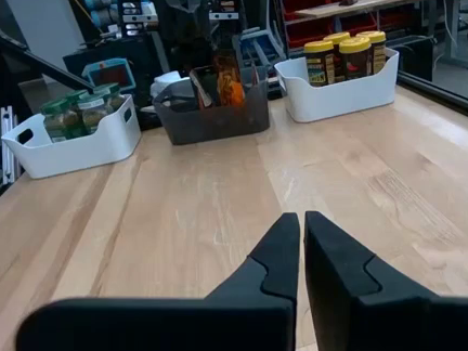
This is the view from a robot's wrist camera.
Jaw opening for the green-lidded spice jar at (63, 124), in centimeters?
~5.6 centimeters

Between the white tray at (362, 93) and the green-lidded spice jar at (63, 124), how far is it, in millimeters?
~498 millimeters

